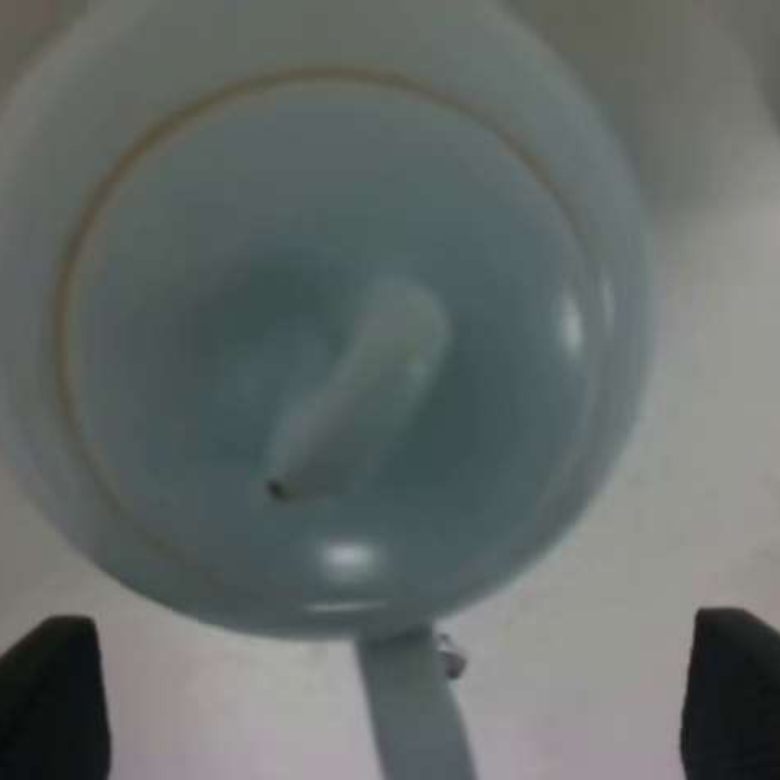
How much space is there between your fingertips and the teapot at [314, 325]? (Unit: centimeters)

5.8 centimeters

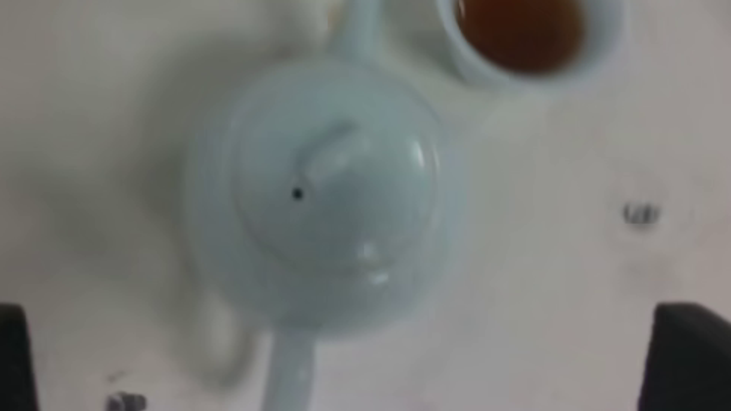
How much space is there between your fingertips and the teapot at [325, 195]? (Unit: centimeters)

8.3 centimeters

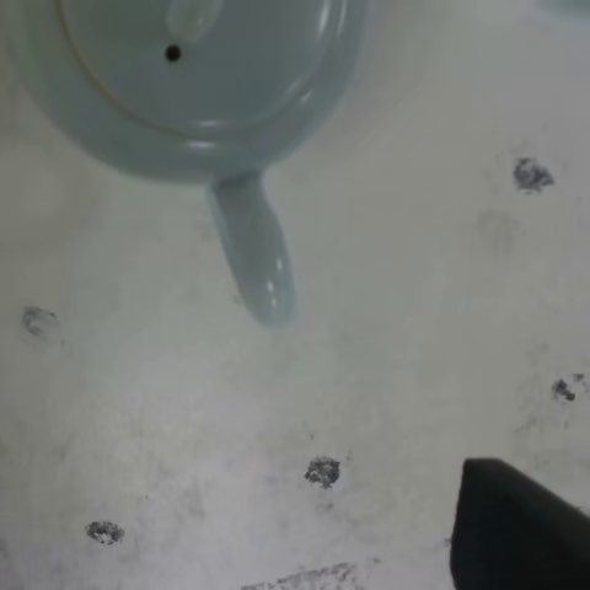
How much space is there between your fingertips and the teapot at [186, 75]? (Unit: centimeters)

6.8 centimeters

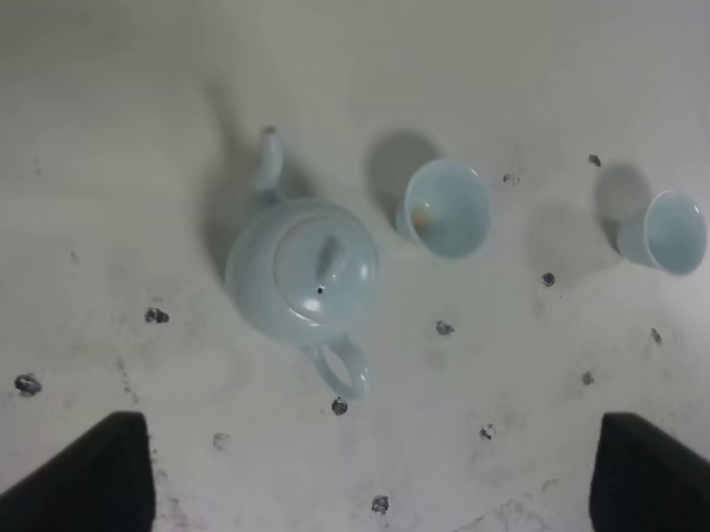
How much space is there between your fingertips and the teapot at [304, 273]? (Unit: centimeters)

17.2 centimeters

